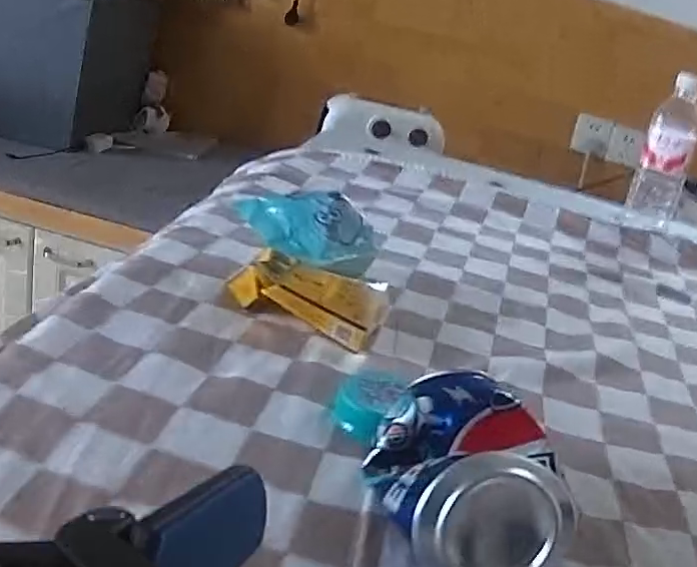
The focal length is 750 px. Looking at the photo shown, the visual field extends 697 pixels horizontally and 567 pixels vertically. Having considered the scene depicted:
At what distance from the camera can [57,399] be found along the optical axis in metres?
0.342

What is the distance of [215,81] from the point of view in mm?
1707

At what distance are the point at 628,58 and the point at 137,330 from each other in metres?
1.430

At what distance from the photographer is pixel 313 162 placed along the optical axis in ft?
2.740

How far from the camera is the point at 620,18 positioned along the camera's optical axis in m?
1.508

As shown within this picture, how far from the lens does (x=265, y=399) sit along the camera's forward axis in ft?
1.265

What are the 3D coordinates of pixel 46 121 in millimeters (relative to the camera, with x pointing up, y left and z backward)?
(323, 633, -1427)

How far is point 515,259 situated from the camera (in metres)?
0.693

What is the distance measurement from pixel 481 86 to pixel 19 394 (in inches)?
56.55

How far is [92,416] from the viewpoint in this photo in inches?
13.28

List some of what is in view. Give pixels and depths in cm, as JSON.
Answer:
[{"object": "yellow wrapper", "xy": [311, 295], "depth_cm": 45.9}, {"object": "teal wrapper", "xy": [306, 219], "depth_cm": 50.4}]

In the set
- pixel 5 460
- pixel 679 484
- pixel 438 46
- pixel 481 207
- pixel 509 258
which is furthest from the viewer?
pixel 438 46

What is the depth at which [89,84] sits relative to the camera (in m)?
1.441

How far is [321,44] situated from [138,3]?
16.97 inches

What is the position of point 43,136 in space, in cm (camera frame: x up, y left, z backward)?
(29.4, 64.1, -143.5)

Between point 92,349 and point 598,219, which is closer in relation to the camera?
point 92,349

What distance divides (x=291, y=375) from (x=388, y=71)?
1332 millimetres

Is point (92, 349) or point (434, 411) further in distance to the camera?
point (92, 349)
